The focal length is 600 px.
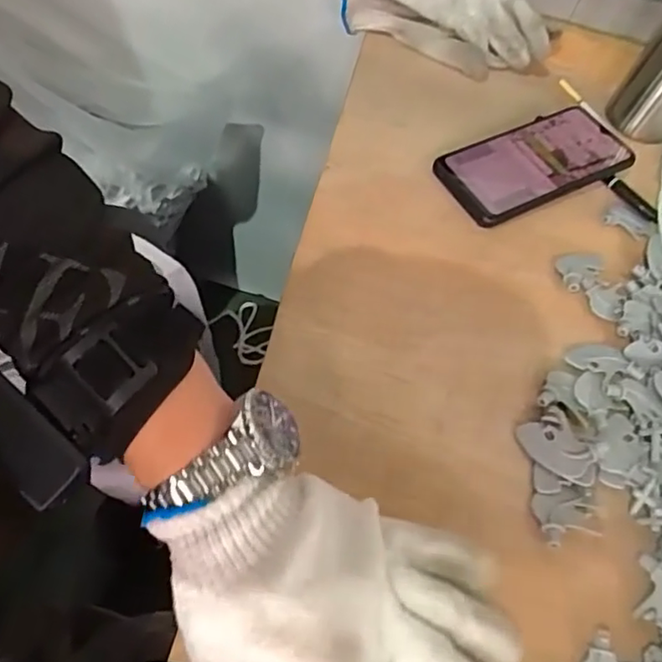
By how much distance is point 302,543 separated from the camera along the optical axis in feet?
0.912

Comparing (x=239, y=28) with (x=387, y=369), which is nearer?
(x=387, y=369)

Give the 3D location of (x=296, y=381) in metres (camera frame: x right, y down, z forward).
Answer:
(-0.022, 0.031, 0.372)

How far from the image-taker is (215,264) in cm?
106.3

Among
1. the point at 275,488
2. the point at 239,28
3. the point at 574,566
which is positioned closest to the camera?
the point at 275,488

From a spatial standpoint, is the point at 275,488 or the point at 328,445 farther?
the point at 328,445

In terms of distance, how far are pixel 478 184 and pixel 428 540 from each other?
0.284 meters

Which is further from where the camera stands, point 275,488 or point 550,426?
point 550,426

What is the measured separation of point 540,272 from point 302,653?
1.066 ft

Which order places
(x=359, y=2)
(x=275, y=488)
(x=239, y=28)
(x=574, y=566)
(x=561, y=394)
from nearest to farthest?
1. (x=275, y=488)
2. (x=574, y=566)
3. (x=561, y=394)
4. (x=359, y=2)
5. (x=239, y=28)

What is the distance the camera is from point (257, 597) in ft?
0.844

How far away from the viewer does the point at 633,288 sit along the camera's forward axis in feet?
1.528

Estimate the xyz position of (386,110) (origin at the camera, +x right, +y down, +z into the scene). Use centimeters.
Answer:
(5.0, -19.8, 53.4)

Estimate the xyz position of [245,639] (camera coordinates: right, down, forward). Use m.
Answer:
(-0.035, 0.127, 0.256)

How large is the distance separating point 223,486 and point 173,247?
0.825 metres

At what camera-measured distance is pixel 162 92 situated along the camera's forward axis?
0.762m

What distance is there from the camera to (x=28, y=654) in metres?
0.501

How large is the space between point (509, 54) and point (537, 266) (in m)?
0.256

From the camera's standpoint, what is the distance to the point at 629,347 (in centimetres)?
43.3

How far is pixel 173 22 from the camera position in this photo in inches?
26.87

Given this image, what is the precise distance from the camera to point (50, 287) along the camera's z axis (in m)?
0.264

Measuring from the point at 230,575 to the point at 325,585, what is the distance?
4.1cm
